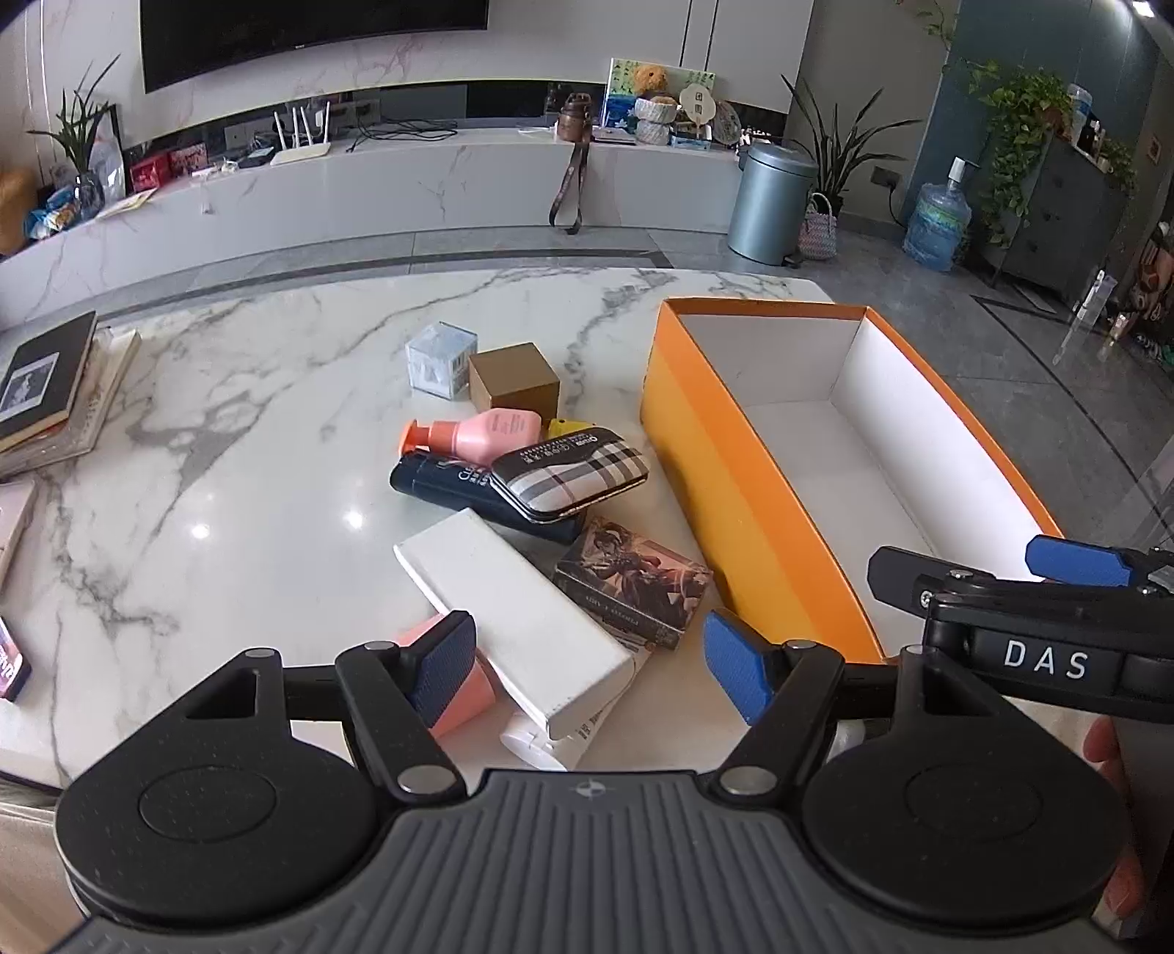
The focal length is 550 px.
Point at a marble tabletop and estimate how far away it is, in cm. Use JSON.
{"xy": [243, 412], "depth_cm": 42.8}
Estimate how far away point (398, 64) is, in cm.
133.1
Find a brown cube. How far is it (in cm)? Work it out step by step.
Location: (514, 378)
Opposite edges: (469, 364), (559, 394)
Apparent size = √((559 − 469)² + (394 − 364)²) = 95 px
Real size ≈ 7.6 cm
Depth = focal length × real size / apparent size = 550 × 7.6 / 95 = 44.0 cm
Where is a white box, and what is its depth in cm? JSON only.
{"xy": [514, 623], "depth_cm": 27.9}
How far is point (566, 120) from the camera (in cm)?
147.8
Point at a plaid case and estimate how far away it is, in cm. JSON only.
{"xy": [569, 475], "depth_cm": 34.5}
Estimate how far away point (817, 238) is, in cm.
173.9
